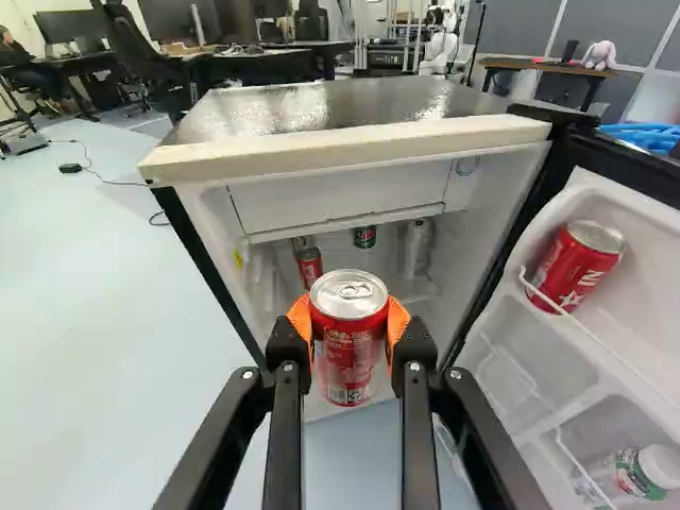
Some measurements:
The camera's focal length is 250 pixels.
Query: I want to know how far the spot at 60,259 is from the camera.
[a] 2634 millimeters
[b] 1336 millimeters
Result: [b]
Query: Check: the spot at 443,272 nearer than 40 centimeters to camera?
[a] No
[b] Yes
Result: [a]
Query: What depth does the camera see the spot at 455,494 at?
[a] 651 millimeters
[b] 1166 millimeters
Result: [a]
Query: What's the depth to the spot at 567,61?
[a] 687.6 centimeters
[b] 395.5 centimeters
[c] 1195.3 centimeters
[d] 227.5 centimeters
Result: [d]
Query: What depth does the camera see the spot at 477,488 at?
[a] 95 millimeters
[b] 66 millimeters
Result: [a]
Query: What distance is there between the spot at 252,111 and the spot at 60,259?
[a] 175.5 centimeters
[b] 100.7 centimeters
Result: [a]
